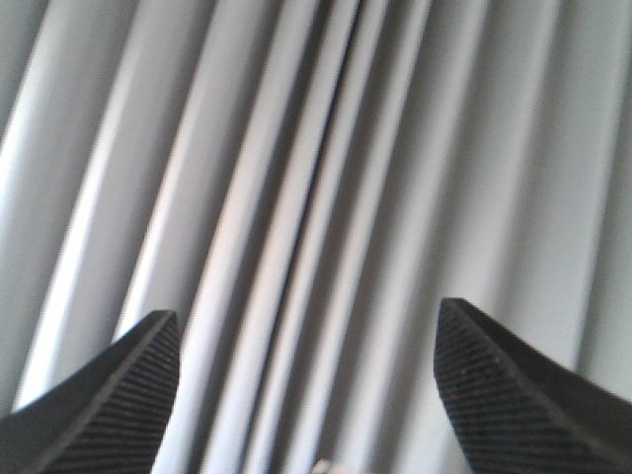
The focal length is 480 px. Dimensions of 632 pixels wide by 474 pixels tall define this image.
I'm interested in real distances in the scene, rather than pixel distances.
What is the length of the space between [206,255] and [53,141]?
0.991 feet

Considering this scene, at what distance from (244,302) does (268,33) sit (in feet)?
1.563

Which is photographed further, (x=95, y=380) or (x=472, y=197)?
(x=472, y=197)

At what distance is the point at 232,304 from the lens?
826 millimetres

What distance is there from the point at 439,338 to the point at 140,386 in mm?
67

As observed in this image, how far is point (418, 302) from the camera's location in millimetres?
852

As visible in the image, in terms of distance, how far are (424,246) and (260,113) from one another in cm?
35.9

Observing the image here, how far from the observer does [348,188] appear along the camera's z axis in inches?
32.47

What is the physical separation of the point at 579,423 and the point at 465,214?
0.800 meters

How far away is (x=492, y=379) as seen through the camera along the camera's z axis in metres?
0.089

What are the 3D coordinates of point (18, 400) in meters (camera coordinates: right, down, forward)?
(-0.475, 0.295, 0.776)

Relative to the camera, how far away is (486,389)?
91 millimetres

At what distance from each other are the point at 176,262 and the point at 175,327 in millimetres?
721

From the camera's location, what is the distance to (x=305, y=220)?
819 millimetres

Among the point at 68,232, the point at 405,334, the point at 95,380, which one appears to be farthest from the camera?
the point at 405,334

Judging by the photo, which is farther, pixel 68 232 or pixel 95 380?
pixel 68 232

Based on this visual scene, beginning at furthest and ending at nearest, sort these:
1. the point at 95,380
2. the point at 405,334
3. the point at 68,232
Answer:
the point at 405,334, the point at 68,232, the point at 95,380

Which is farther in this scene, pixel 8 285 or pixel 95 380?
pixel 8 285

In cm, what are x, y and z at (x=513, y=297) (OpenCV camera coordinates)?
(33.4, 13.9, 82.3)

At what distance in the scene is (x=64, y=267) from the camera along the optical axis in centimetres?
76.5

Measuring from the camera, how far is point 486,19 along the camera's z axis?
876 millimetres

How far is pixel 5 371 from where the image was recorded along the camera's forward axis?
31.53 inches

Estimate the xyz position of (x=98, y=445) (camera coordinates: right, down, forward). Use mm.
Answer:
(-34, 36, 76)
